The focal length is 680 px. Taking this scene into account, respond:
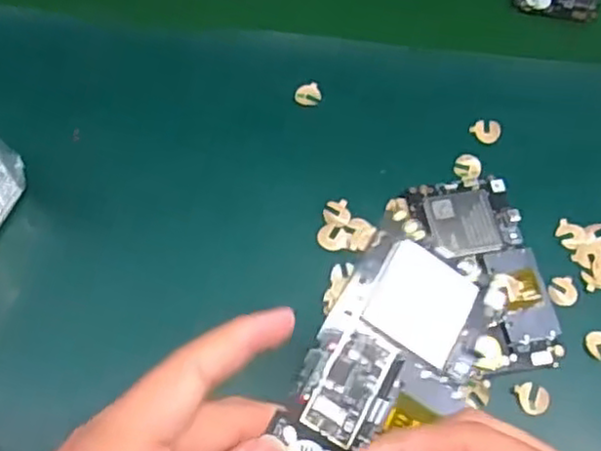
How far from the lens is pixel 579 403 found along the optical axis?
0.391 meters

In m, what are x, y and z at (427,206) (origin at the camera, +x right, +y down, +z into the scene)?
(0.081, -0.012, 0.433)

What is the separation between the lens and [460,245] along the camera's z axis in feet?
1.386

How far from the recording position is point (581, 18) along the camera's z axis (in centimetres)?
53.6

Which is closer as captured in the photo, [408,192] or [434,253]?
[434,253]

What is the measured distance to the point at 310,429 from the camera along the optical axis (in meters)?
0.257

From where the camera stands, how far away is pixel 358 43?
491 millimetres

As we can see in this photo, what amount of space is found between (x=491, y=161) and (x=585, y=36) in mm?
148

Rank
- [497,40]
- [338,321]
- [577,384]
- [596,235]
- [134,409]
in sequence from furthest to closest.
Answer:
[497,40] > [596,235] > [577,384] > [338,321] > [134,409]

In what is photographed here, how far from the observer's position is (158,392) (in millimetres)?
222

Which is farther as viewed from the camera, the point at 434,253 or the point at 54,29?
the point at 54,29

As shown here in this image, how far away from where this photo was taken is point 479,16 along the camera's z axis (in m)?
0.520

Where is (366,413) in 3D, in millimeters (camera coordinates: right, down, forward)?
(26, 73, 265)

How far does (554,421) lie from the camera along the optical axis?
386 mm

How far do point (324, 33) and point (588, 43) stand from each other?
200 millimetres

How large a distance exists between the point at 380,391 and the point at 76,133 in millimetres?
287

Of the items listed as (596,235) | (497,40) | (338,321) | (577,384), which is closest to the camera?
(338,321)

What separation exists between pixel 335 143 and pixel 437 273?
0.624ft

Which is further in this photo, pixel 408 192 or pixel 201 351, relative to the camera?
pixel 408 192

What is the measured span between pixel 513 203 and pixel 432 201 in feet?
0.180

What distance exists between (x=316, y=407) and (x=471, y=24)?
0.356 meters

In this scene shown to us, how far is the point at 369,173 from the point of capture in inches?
17.78

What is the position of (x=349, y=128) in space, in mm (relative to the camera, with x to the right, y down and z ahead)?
(34, -67, 465)
